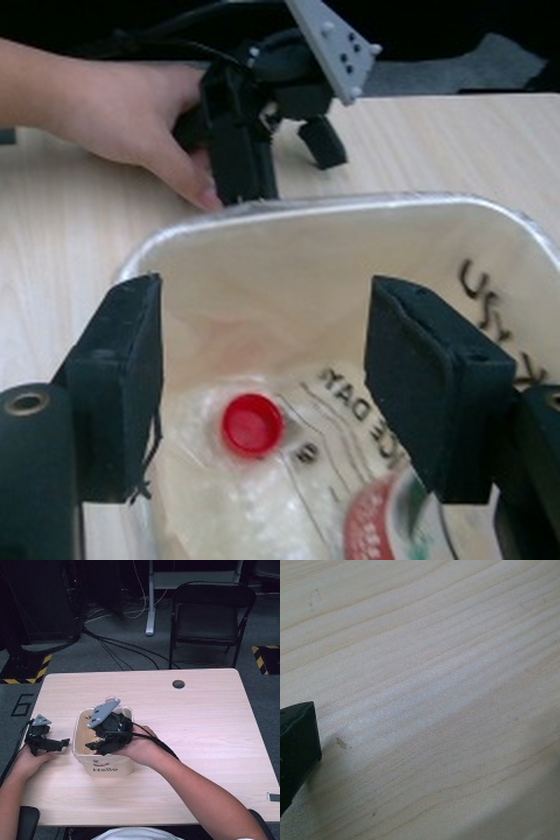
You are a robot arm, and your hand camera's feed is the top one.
How far should the jaws open to grab the red-capped bottle @ (251, 425)?
33mm.

How far is the red-capped bottle @ (251, 425) from me, looking through this camera?
268mm.

